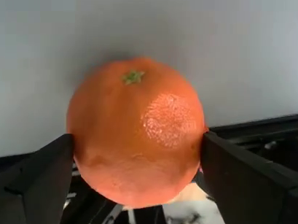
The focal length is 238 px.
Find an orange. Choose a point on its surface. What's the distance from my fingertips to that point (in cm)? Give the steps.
Where the fingertips would meet: at (143, 146), depth ≈ 10.9 cm
Orange: at (136, 129), depth ≈ 8.9 cm
Forward = object depth - fingertip depth = 8.9 - 10.9 = -2.0 cm
Right of the fingertips ≈ -0.4 cm
Down from the fingertips ≈ -1.0 cm
Straight-line distance = sqrt(forward^2 + right^2 + down^2) = sqrt((-2.0)^2 + (-0.4)^2 + (-1.0)^2) = 2.3 cm
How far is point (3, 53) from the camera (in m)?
0.116
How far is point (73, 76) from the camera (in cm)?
13.0
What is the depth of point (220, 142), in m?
0.092
